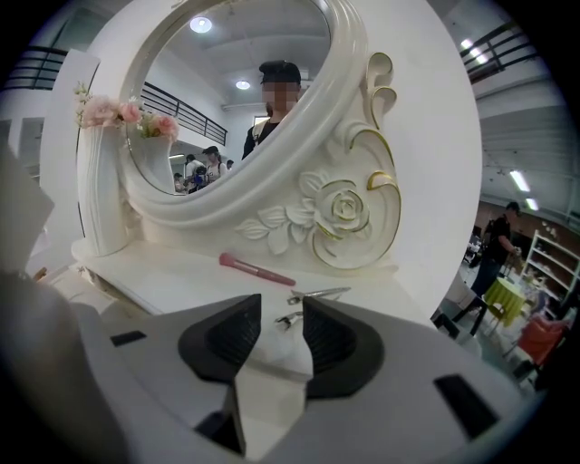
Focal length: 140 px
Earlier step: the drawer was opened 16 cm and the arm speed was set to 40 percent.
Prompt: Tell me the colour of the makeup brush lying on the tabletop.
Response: The makeup brush is pink.

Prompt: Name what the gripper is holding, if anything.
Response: Nothing

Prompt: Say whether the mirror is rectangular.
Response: No, it is rounded.

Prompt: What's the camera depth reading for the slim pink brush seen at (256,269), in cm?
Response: 17.9

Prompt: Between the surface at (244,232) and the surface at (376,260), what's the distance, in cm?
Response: 18.7

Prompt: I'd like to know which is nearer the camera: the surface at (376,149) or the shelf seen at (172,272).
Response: surface at (376,149)

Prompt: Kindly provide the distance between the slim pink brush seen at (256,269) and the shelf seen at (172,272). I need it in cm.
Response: 12.3

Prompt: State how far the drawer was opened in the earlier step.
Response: 16 cm

